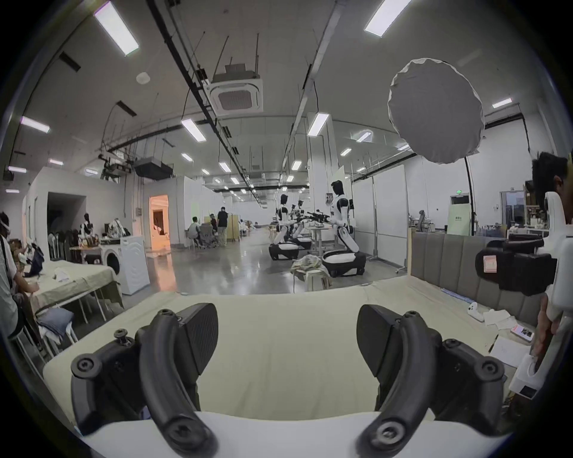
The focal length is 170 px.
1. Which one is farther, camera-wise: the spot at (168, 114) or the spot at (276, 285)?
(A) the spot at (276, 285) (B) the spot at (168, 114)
(B) the spot at (168, 114)
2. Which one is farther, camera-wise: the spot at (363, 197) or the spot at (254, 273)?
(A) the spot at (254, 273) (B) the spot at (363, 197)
(B) the spot at (363, 197)
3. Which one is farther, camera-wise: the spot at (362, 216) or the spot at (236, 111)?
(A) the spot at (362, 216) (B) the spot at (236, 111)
(A) the spot at (362, 216)
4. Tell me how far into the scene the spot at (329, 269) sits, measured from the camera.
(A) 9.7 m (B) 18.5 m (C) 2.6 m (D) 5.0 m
(C) 2.6 m
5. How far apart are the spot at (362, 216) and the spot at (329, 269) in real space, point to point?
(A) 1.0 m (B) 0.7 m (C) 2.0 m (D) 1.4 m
(C) 2.0 m
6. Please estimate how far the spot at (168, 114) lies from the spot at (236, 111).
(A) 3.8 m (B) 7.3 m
(A) 3.8 m
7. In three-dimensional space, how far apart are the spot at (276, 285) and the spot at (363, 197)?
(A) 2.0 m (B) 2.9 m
(B) 2.9 m
